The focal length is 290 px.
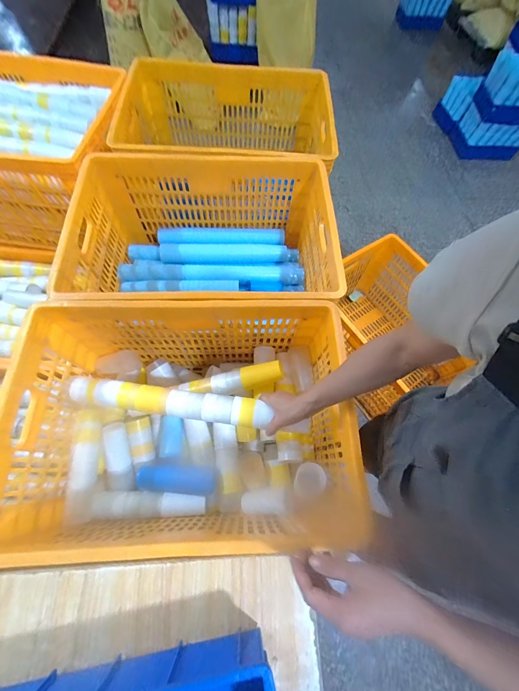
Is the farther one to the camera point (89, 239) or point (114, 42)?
point (114, 42)

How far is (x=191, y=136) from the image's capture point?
116.8cm

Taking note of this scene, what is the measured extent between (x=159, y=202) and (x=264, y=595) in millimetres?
1026

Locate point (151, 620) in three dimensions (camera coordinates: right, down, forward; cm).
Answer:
(-15.4, 39.2, 41.0)

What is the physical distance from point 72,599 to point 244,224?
1004mm

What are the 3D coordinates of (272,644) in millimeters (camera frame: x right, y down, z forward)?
(18, 420, 405)

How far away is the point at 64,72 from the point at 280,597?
5.347 feet

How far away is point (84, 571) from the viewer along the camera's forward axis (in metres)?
0.429

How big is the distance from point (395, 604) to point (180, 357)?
737mm

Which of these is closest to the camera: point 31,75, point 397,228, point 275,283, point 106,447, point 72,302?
point 72,302

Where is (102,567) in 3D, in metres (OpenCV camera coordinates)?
(-0.235, 0.333, 0.431)

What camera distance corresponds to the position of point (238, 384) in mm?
747

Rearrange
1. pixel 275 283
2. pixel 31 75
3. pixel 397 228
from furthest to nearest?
1. pixel 397 228
2. pixel 31 75
3. pixel 275 283

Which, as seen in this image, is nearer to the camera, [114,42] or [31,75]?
[31,75]

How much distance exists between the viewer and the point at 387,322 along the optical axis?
4.852 ft

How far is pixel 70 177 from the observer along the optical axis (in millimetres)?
813

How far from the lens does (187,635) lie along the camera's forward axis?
0.401m

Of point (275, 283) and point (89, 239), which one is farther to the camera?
point (275, 283)

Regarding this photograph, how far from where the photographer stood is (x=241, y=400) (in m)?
0.629

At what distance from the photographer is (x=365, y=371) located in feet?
1.532

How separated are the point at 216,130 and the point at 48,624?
4.759 feet

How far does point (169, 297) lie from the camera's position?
2.046ft

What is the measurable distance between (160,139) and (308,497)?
54.31 inches
